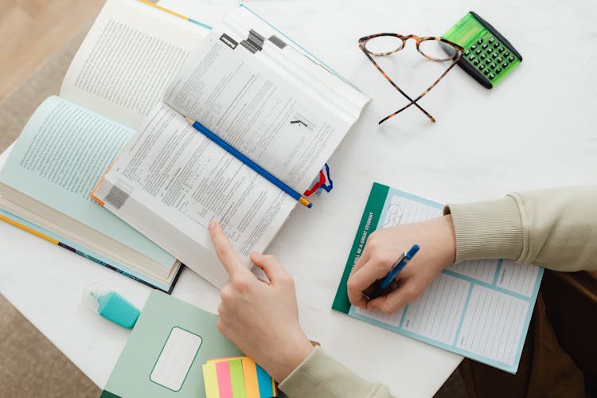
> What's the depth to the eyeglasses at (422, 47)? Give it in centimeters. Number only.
107.2
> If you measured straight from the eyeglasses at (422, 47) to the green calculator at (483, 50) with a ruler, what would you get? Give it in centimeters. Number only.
8.0
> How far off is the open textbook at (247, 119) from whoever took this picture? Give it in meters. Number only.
1.005
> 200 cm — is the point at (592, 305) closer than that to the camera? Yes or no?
yes
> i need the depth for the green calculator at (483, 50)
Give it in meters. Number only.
1.055
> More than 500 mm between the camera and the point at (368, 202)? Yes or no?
yes
